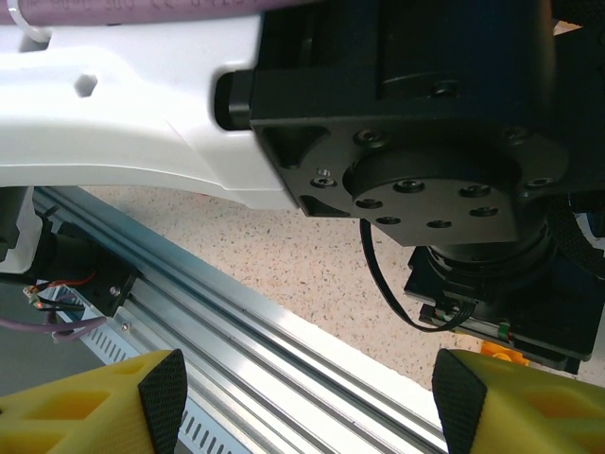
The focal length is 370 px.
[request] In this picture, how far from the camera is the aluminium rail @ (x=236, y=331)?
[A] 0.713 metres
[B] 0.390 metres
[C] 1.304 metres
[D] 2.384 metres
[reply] B
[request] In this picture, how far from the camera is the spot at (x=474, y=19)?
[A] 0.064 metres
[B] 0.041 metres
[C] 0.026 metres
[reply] A
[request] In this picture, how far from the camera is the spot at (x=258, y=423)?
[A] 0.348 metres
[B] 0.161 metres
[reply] A
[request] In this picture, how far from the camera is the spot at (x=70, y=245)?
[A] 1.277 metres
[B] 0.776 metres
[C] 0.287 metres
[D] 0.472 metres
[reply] D
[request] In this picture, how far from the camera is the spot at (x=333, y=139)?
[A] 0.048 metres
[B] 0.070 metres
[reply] B
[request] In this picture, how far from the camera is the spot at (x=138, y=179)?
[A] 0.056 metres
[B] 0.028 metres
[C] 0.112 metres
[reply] C
